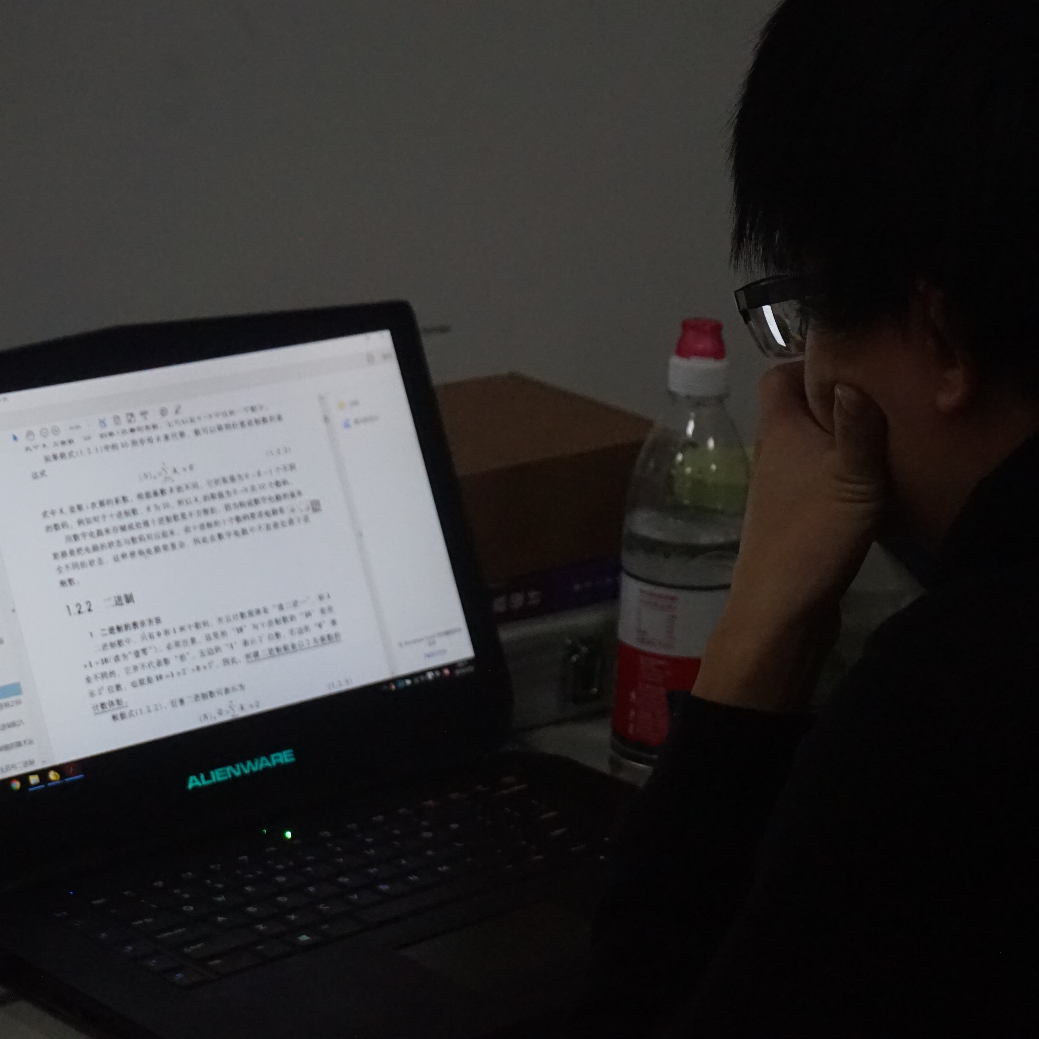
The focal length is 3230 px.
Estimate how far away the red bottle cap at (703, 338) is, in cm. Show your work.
Endpoints: (673, 351), (726, 351)
Actual size ≈ 2.8 cm
Apparent size = 726 − 673 = 53 px
Distance from the camera = focal length × actual size / apparent size = 3230 × 2.8 / 53 = 170.6 cm
